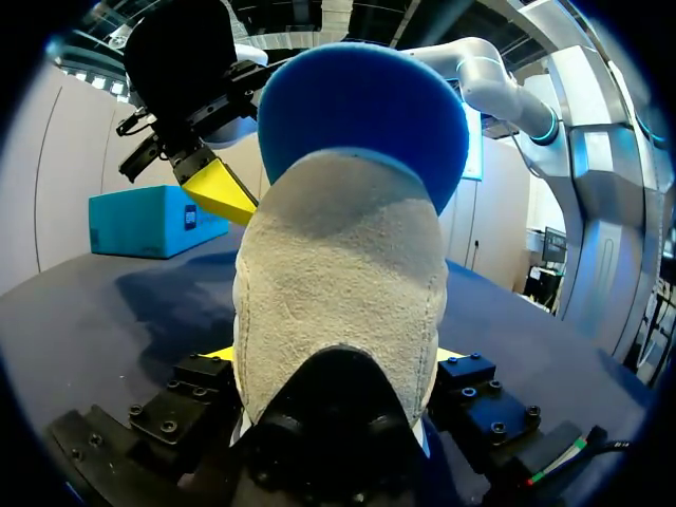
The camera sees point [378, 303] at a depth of 0.064 metres.
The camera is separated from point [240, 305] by 0.068 metres.
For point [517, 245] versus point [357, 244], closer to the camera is point [357, 244].
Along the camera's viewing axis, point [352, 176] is 0.067 metres out.
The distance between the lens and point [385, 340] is 0.063 metres.
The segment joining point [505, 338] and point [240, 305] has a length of 0.248 metres.
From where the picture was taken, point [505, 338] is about 0.176 metres away.
